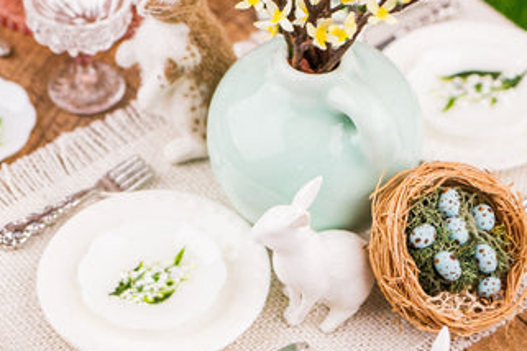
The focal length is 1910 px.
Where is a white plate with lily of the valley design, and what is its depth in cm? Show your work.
Position in the image: (153, 279)
Edge pixels: (36, 286), (270, 271)
Size in the image = √((270 - 36)² + (286 - 271)²) = 234 px
True size ≈ 2.4 cm
Depth = focal length · true size / size in the image = 1910 · 2.4 / 234 = 19.6 cm
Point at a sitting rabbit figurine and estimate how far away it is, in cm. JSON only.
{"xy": [179, 50], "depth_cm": 20.0}
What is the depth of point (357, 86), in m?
0.189
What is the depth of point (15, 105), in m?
0.216
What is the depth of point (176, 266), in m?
0.195
